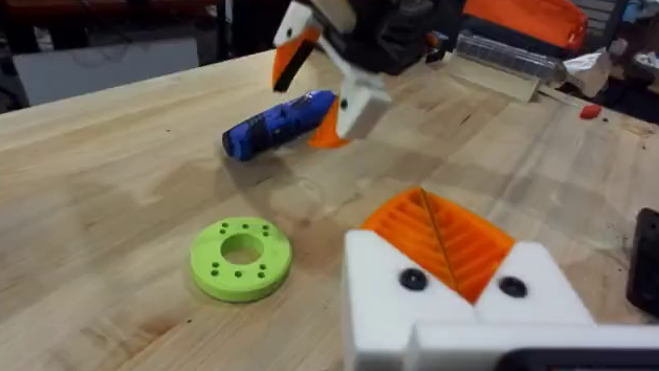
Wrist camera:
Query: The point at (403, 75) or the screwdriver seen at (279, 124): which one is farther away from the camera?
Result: the point at (403, 75)
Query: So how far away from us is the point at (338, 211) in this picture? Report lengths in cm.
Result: ~43 cm
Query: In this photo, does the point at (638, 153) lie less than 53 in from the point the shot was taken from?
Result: yes
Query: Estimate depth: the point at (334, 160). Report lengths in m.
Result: ~0.51 m
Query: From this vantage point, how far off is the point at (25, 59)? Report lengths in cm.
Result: ~126 cm
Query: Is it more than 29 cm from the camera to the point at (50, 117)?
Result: yes
